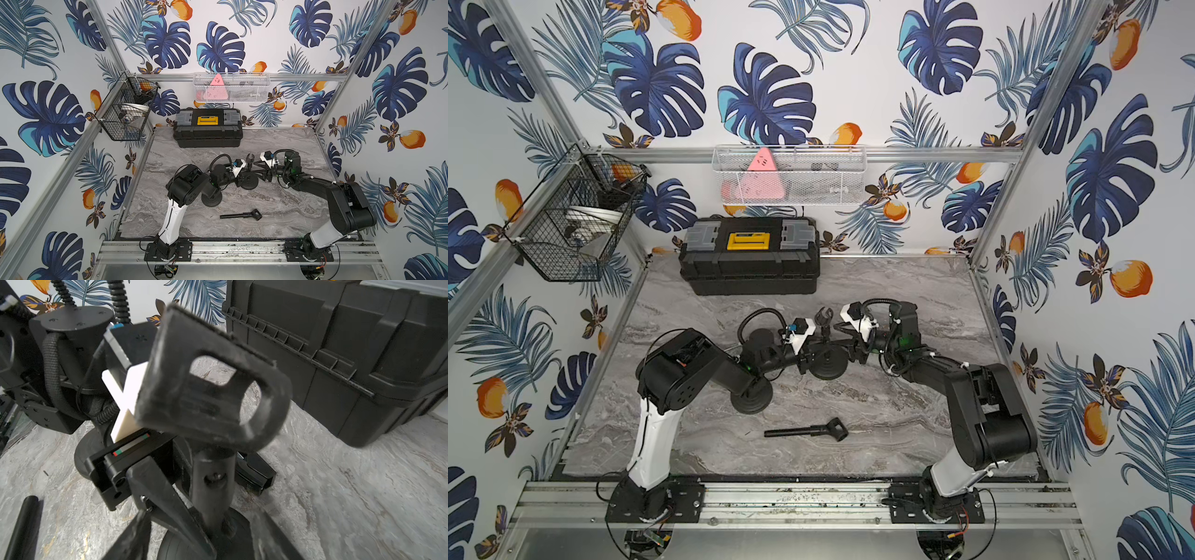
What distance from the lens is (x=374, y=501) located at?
0.839 feet

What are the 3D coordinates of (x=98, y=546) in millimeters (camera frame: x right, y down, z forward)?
(-149, 139, 206)

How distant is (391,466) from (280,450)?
14.6cm

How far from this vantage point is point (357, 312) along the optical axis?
231 mm

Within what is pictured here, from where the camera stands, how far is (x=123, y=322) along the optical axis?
12.2 cm

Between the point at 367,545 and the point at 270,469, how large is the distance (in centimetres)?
11.8

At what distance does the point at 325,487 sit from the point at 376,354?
0.525 feet

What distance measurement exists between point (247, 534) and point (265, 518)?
0.136 m

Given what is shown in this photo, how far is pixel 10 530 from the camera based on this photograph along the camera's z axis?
214 millimetres

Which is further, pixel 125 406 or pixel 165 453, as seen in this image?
pixel 165 453

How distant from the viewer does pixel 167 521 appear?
14.7 cm

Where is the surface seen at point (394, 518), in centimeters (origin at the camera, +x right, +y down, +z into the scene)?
(19.3, 10.5, 24.4)

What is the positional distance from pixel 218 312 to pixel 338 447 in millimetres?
660

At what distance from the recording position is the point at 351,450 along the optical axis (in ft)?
1.005

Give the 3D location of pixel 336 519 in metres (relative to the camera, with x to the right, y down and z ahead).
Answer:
(0.129, 0.108, 0.239)

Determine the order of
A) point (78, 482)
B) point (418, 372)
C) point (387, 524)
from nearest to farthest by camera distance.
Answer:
point (418, 372) < point (387, 524) < point (78, 482)

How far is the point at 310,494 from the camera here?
25.8 centimetres

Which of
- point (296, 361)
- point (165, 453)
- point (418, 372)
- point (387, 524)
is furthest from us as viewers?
point (296, 361)

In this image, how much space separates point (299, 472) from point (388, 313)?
19.5cm

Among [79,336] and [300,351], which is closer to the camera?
[79,336]

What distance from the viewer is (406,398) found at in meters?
0.224

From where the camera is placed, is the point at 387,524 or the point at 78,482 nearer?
the point at 387,524

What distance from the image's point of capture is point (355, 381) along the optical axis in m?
0.247
